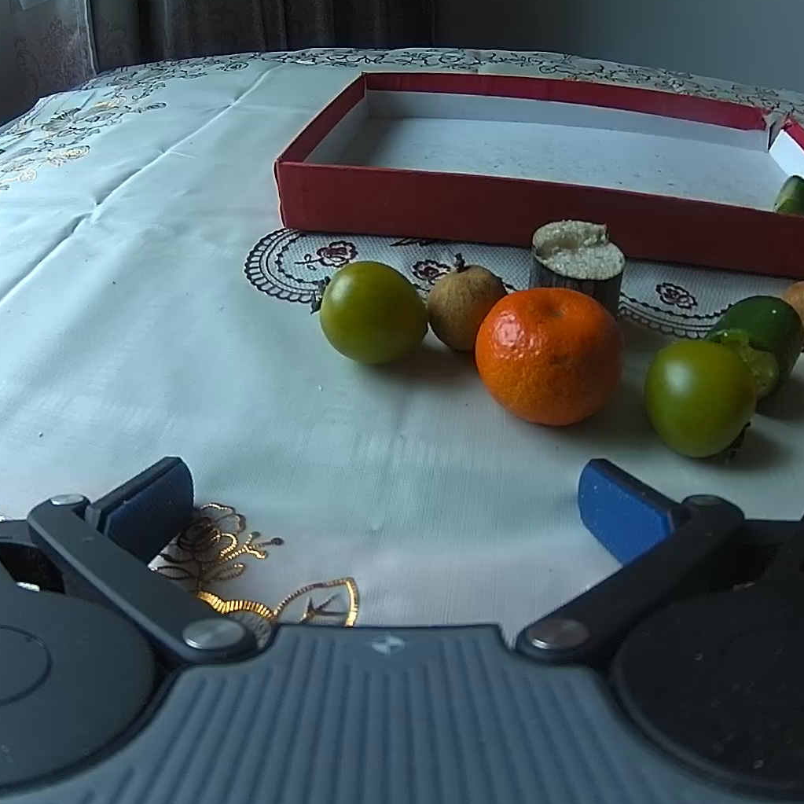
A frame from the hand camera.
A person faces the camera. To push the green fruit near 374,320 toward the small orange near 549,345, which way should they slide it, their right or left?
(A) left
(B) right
A
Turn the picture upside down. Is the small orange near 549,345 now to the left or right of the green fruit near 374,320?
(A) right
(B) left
B
